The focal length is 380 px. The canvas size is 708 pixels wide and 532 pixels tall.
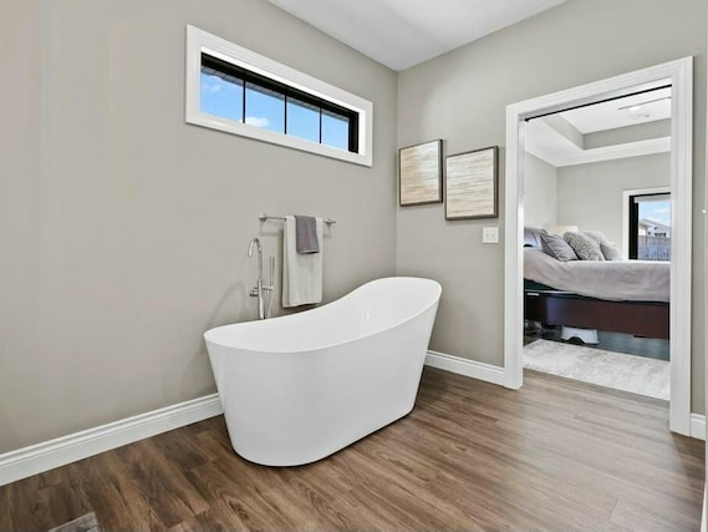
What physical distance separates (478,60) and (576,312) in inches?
97.5

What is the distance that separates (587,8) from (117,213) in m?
2.94

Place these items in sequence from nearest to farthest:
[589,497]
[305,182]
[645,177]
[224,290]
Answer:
1. [589,497]
2. [224,290]
3. [305,182]
4. [645,177]

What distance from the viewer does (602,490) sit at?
60.9 inches

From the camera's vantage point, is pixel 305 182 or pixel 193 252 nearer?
pixel 193 252

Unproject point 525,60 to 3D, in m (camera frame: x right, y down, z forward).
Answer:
(1.16, -1.40, 2.66)

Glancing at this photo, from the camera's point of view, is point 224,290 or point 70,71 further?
point 224,290

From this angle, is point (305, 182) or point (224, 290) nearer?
point (224, 290)

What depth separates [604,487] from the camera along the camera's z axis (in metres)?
1.57

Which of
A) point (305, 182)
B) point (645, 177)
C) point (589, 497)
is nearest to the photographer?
point (589, 497)

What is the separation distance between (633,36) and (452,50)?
1193 millimetres

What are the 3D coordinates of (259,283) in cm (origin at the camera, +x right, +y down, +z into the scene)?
(-58, 10, 229)

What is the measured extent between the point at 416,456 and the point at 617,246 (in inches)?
238

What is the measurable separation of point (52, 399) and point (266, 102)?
204 centimetres

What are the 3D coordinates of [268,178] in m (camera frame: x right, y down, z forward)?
(-0.55, -0.55, 2.41)

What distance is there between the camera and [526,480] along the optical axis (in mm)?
1601

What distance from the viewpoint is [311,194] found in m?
2.69

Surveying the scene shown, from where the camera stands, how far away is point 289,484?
153cm

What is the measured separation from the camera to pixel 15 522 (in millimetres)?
1269

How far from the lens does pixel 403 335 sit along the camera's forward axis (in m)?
2.04

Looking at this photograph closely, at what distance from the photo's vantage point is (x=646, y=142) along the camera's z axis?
230 inches

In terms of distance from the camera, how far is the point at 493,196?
2.76m

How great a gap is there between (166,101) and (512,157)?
2.18 metres
